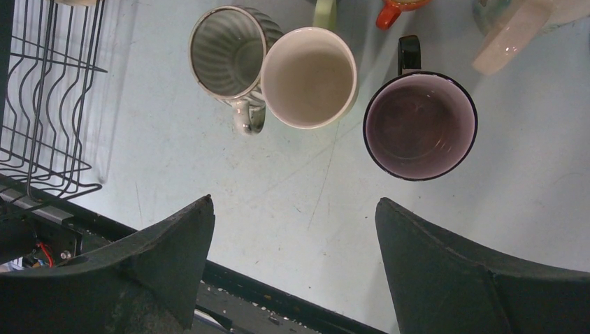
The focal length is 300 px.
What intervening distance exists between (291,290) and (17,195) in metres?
0.48

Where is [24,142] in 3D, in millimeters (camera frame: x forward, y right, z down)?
(479, -432, -38)

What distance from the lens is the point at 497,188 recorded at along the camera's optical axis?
31.2cm

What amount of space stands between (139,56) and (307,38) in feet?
0.88

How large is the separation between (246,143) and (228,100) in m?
0.09

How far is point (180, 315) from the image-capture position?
10.4 cm

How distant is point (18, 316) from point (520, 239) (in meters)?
0.39

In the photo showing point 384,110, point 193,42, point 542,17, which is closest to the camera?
point 542,17

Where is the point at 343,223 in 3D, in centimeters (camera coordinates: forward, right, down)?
(36.3, 5.8, 6.8)

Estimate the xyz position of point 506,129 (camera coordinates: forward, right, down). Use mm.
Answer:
(302, 215, -38)

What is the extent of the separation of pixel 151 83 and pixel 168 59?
4.1 centimetres

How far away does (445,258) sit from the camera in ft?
0.26

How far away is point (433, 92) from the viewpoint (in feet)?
0.94

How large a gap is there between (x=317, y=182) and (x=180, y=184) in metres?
0.19

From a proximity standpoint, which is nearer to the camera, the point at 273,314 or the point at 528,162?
the point at 528,162

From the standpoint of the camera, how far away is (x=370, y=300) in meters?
0.37

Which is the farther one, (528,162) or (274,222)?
(274,222)

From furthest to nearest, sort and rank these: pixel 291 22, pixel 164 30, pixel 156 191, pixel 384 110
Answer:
pixel 156 191, pixel 164 30, pixel 291 22, pixel 384 110

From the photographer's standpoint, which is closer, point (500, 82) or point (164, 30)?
point (500, 82)

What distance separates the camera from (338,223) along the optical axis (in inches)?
14.34

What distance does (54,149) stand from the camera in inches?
18.17

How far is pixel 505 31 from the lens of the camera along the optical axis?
189mm

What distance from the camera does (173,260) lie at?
98 millimetres
